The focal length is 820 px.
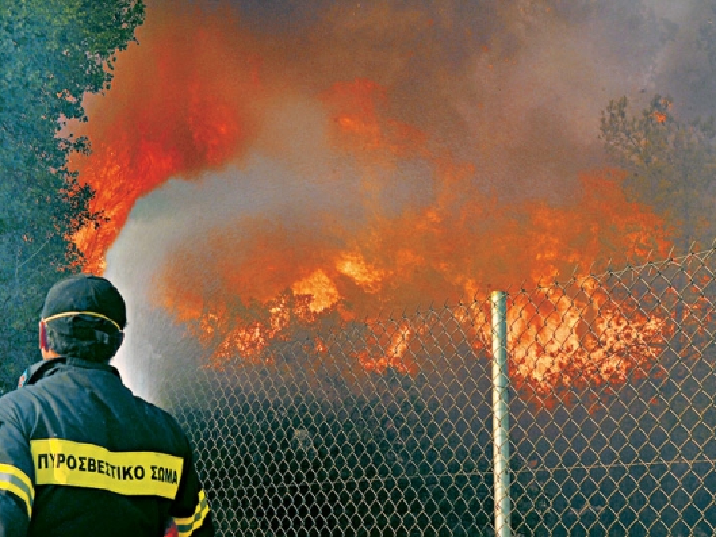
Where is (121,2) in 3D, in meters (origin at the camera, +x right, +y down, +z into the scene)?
(-5.19, -5.84, 17.80)

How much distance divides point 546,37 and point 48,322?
76.4 feet

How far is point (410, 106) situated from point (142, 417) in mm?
20577

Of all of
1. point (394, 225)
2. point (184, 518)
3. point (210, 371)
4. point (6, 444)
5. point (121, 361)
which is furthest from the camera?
point (394, 225)

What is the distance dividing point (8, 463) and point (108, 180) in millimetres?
19156

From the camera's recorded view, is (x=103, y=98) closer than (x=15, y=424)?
No

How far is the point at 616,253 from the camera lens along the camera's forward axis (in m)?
22.8

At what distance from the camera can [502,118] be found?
2411 cm

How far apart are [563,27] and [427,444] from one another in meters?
13.6

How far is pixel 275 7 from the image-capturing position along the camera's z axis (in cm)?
2113

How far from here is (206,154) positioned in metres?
20.2

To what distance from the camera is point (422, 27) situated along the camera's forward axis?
74.2 feet

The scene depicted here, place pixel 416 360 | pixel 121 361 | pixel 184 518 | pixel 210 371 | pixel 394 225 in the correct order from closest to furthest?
pixel 184 518 → pixel 416 360 → pixel 121 361 → pixel 210 371 → pixel 394 225

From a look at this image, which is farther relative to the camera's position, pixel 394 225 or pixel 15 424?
pixel 394 225

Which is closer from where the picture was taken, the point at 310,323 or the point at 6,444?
the point at 6,444

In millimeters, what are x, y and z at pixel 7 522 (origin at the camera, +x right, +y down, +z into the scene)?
(-964, 700, 2231)

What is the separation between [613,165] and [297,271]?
34.1 ft

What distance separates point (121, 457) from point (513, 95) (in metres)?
22.8

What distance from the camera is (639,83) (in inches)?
983

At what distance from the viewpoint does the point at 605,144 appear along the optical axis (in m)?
24.8

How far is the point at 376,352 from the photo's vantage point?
16616 millimetres

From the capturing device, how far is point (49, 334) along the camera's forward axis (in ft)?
8.82

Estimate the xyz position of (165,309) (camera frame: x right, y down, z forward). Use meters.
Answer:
(-5.06, 1.07, 21.42)
